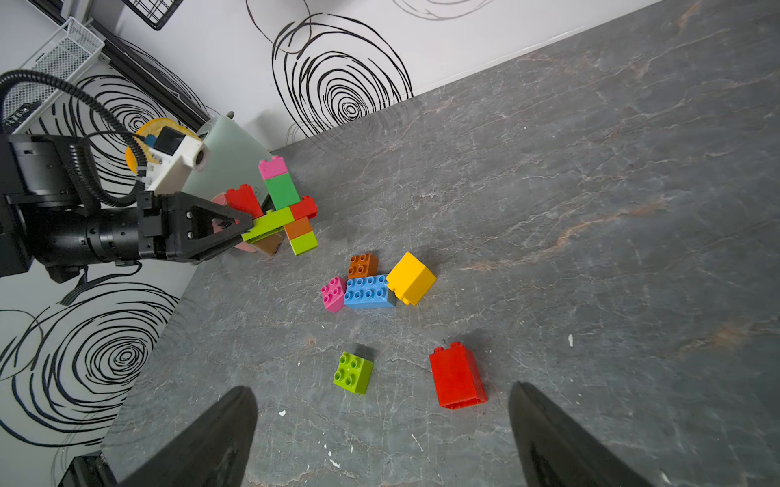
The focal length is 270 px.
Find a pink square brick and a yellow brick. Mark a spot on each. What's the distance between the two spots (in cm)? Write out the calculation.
Pink square brick: at (334, 289), depth ≈ 35.3 cm
Yellow brick: at (410, 278), depth ≈ 28.9 cm
Offset in the image plane ≈ 9.4 cm
Depth offset = 35.3 - 28.9 = 6.4 cm
Total distance = √(offset in the image plane² + depth offset²) = √(9.4² + 6.4²) = 11.4 cm
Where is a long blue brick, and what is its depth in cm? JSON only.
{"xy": [367, 295], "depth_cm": 32.1}
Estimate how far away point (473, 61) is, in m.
0.436
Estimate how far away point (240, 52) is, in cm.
56.3
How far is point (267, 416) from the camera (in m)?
0.346
